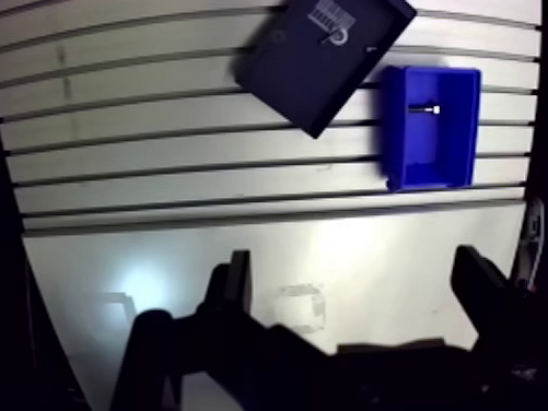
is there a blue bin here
yes
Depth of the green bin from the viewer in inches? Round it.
I can't see the green bin here.
